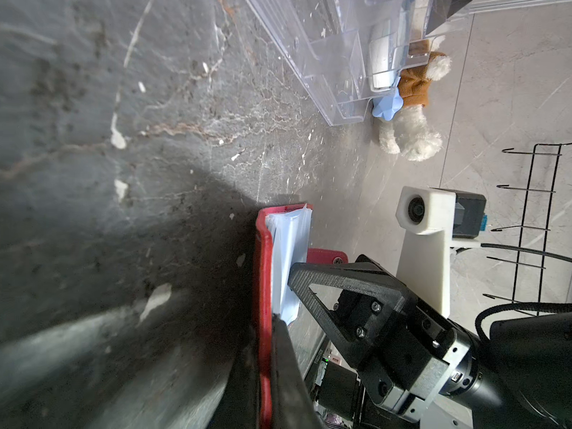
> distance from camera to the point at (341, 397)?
0.389 metres or so.
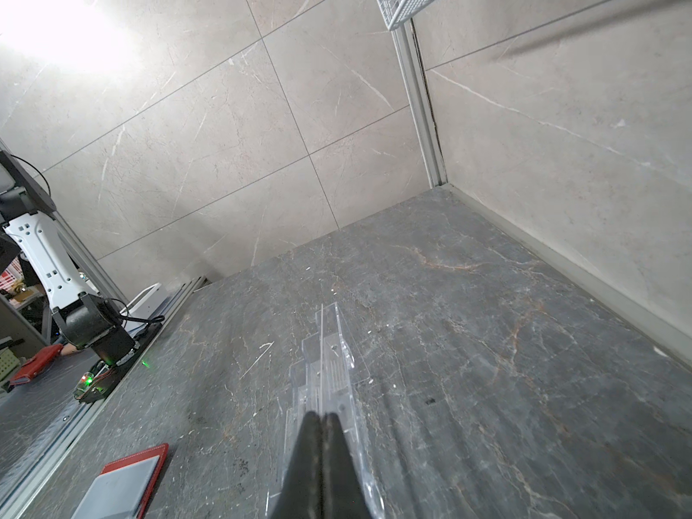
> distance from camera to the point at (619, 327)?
0.266 metres or so.
